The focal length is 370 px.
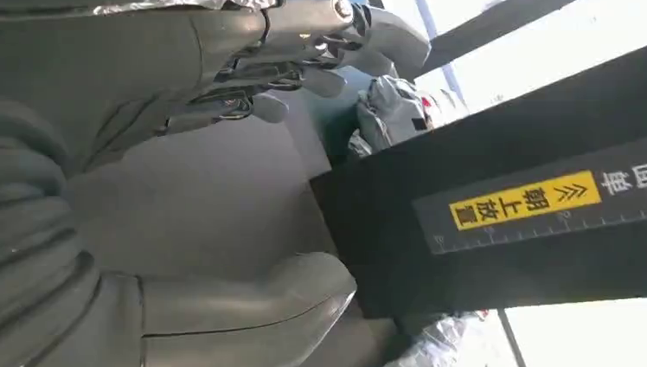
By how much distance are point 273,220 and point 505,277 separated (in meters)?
0.19

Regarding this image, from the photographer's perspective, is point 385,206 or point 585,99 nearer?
point 585,99

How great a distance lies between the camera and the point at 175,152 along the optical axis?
259 mm

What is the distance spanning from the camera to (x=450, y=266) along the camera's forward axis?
307mm

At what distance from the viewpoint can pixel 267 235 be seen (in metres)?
0.30

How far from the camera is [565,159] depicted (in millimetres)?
242

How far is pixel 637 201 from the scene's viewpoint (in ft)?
0.74

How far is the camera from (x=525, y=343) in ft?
6.77

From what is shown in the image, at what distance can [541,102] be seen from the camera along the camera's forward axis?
24.3 cm

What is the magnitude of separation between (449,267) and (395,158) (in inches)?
3.95

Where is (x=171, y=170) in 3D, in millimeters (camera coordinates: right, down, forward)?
(-104, -9, 253)

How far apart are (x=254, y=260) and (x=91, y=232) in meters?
0.12

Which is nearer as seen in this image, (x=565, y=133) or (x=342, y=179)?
(x=565, y=133)

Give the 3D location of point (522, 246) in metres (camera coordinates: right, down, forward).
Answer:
(0.146, 0.046, 0.270)

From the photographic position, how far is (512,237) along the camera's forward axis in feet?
0.90

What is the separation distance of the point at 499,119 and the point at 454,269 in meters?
0.13

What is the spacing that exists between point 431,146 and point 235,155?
15.8 centimetres

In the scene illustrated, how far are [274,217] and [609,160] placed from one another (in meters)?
0.24

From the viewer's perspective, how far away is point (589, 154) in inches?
9.22

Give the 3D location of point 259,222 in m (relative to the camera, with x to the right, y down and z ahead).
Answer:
(-0.052, 0.031, 0.302)
